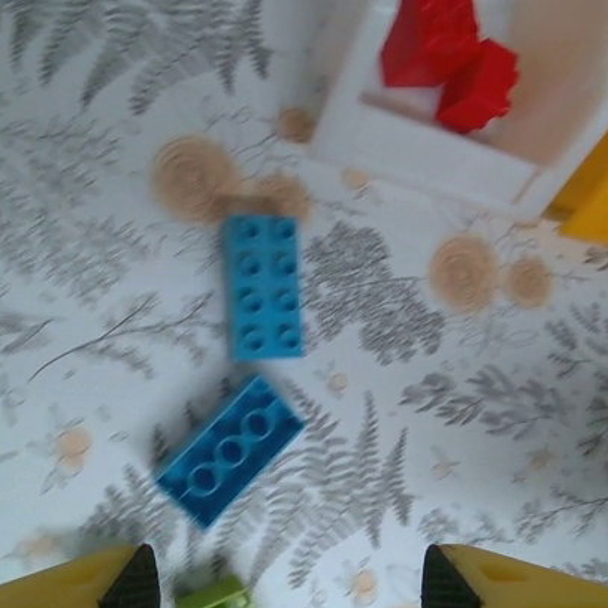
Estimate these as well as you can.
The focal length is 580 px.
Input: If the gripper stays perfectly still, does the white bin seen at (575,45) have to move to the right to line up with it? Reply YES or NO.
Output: NO
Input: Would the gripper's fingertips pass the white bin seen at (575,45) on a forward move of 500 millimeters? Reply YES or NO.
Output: YES
